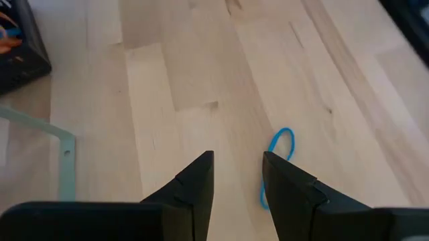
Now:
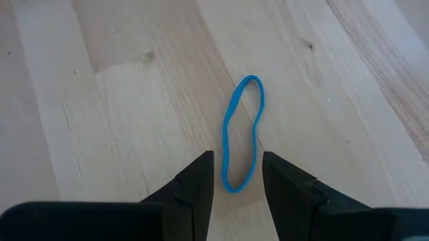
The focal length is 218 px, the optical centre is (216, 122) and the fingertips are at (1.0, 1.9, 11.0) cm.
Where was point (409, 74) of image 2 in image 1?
[402, 141]
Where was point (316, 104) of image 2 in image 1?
[331, 154]
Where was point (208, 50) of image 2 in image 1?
[256, 105]
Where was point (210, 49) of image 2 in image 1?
[258, 105]
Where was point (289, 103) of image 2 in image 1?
[312, 151]
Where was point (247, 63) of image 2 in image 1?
[284, 118]
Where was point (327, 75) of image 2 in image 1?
[341, 133]
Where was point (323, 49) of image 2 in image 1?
[339, 114]
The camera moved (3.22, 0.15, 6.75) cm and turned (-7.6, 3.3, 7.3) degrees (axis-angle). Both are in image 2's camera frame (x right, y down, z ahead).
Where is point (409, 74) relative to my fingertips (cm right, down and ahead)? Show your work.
Match in image 1: (402, 141)
Lens distortion: small, but the shift is too small to rely on once the turn is undone
Estimated depth ≈ 15.9 cm
Right of the camera ≈ 14.3 cm
Down from the camera ≈ -3.6 cm
From the fingertips = (right, down, depth) − fingertips = (14.3, -3.6, 15.9) − (1.0, 1.9, 11.0) = (13.3, -5.5, 4.9) cm
Between the fingers? no
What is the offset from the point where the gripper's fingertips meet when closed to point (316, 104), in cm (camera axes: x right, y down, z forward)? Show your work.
Match in image 1: (331, 154)
Lens distortion: small
With the camera's turn undone = (331, 154) rotated by (7.6, -3.3, -7.3) degrees = (316, 111)
Shift in y = 111 − 104 = 7 px, too small to triangulate
Estimated depth ≈ 15.6 cm
Right of the camera = (x − centre x) × depth ÷ focal length = (316 − 216) × 15.6 ÷ 218 = 7.2 cm
Down from the camera = (y − centre y) × depth ÷ focal length = (104 − 122) × 15.6 ÷ 218 = -1.3 cm
From the fingertips = (right, down, depth) − fingertips = (7.2, -1.3, 15.6) − (1.0, 1.9, 11.0) = (6.2, -3.2, 4.6) cm
Between the fingers? no
